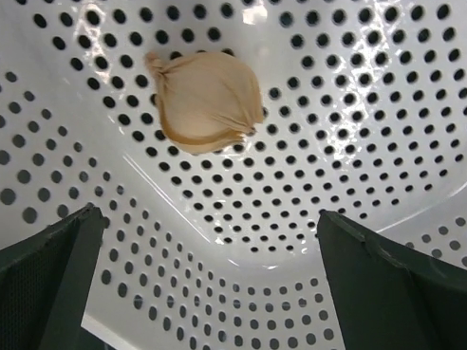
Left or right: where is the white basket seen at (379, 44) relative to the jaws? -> right
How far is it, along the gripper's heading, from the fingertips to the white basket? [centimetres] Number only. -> 7.7
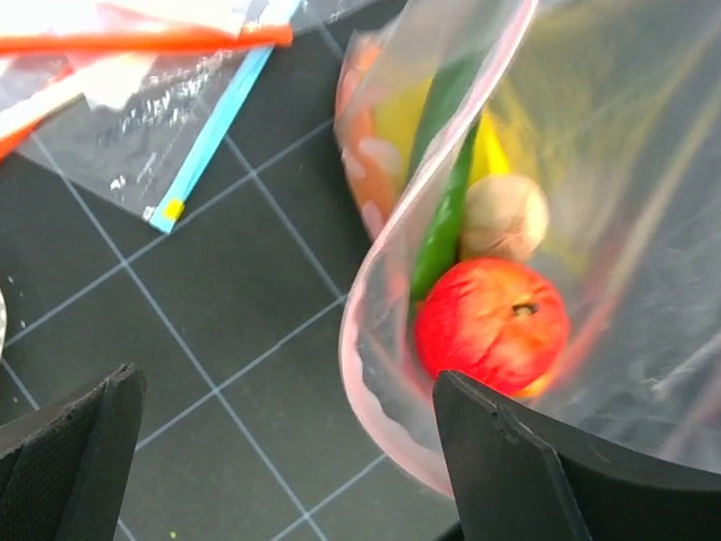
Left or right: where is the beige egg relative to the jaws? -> right
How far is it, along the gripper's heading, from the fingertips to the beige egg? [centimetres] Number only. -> 12.6
